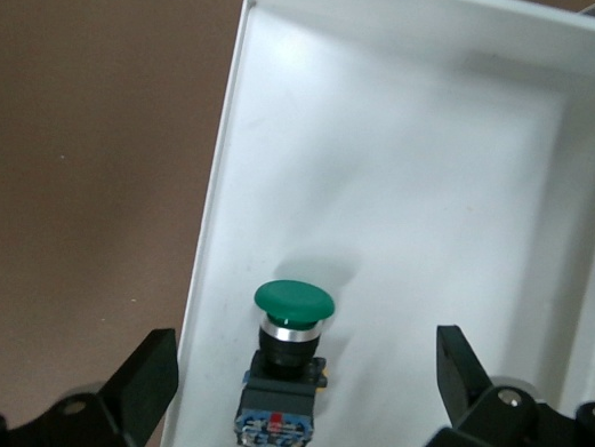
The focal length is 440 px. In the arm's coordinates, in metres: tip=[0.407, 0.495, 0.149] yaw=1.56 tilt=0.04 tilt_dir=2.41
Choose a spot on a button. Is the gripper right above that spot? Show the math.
Button: at (289, 357)
Spot straight below the gripper: (309, 297)
Gap right in the picture: about -0.010 m
Gap up in the picture: about -0.026 m
Picture right, in the arm's axes = (cos(yaw), sin(yaw)) = (cos(1.56), sin(1.56)) = (0.011, 1.000)
Picture up, in the arm's axes = (-sin(yaw), cos(yaw)) = (-1.000, 0.011)
Move = gap right * picture right + gap up * picture up = -0.010 * (0.011, 1.000) + (-0.026) * (-1.000, 0.011) = (0.026, -0.010) m
Goal = tip + move = (0.407, 0.495) + (0.026, -0.010) = (0.433, 0.485) m
Distance to move = sqrt(0.026^2 + (-0.010)^2) = 0.028 m
Lined up (within 0.02 m)? 0.028 >= 0.02, so no
